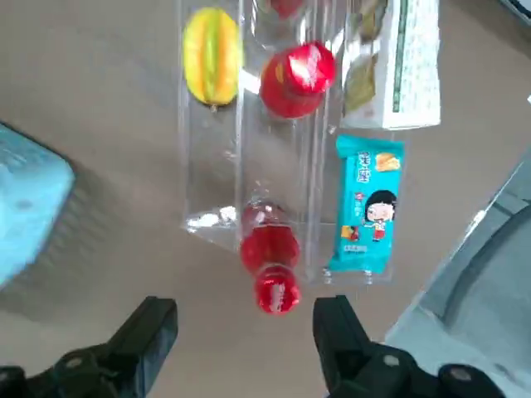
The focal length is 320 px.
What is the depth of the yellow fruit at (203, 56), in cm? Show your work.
Actual size ≈ 6.8 cm
Edge pixels: (182, 56), (241, 56)
Size in the image = 241 - 182 = 59 px
Depth = focal length × actual size / size in the image = 320 × 6.8 / 59 = 36.9 cm
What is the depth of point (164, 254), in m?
0.466
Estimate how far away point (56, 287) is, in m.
0.467
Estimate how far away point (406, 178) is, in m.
0.463
